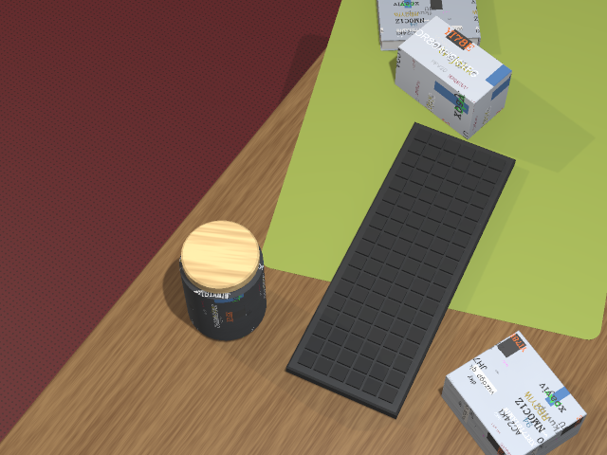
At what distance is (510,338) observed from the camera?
1.317 meters

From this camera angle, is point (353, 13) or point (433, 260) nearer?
point (433, 260)

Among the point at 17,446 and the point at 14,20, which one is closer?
the point at 17,446

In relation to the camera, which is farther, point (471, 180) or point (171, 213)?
point (171, 213)

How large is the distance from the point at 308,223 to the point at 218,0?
1.409 metres

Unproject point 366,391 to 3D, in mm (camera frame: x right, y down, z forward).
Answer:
(67, 174, 1330)

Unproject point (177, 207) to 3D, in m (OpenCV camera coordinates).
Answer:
(-0.250, -0.041, 2.489)

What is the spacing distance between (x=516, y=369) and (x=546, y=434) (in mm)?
76

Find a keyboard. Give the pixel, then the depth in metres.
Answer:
(401, 270), 1.407 metres

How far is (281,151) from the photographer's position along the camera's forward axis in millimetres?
1508

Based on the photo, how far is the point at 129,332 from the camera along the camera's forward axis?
138.7 cm

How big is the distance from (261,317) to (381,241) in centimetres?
16.5

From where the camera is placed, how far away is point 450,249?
1417mm

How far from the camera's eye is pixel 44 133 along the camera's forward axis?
2.583 metres

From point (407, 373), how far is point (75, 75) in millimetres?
1522

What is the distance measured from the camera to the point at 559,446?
1.315 m

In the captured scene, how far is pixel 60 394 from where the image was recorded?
4.427ft

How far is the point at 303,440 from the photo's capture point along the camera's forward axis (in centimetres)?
132.1
